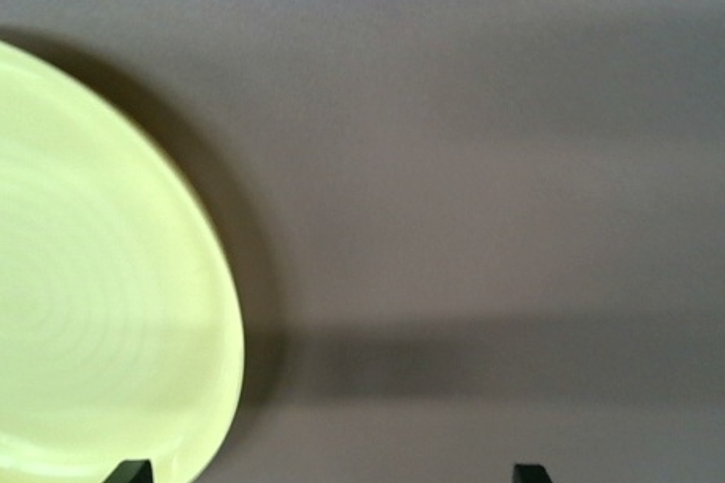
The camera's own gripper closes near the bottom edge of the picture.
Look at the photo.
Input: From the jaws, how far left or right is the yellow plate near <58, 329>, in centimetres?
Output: 10.3 centimetres to the left to line up with the yellow plate near <58, 329>.
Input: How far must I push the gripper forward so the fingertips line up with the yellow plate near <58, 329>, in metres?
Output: 0.057 metres or so.
